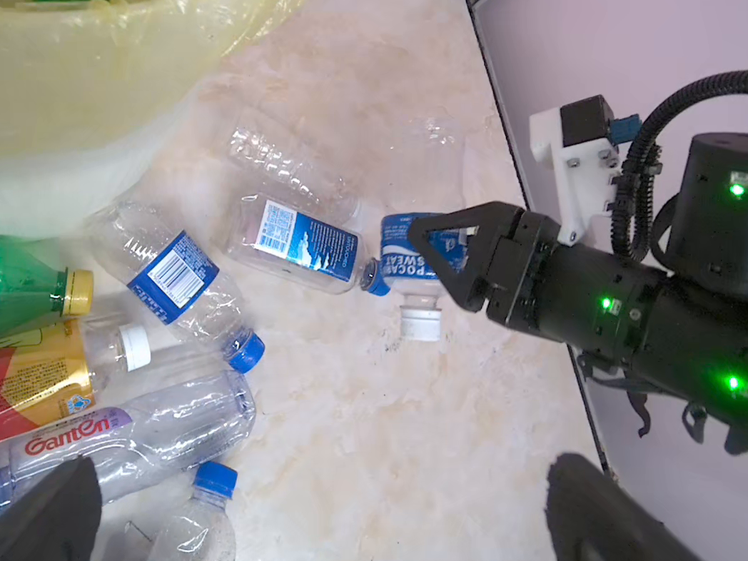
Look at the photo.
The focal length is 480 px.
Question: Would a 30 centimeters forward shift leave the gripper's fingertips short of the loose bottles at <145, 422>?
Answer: no

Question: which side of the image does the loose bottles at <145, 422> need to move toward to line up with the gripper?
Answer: right

